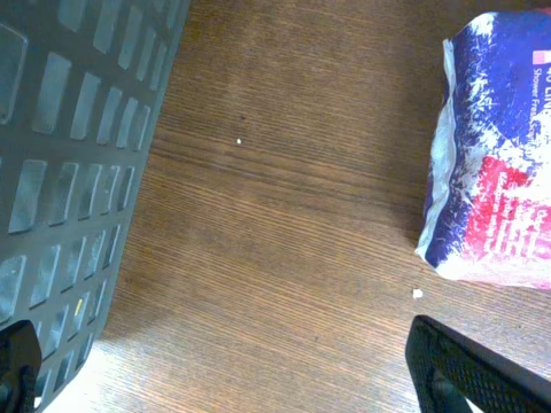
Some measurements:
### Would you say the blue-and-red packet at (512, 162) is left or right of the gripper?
right

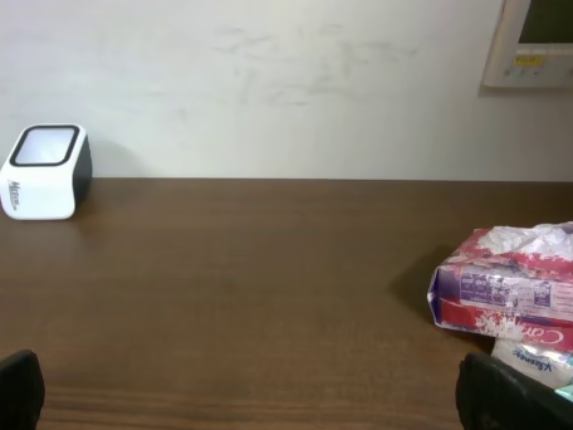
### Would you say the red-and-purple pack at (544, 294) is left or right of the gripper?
right

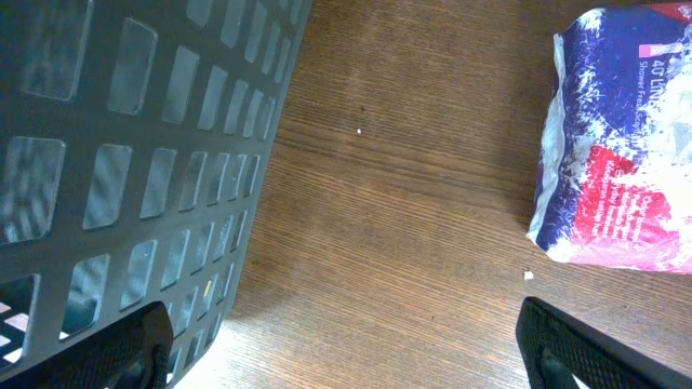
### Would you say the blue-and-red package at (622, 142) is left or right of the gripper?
right

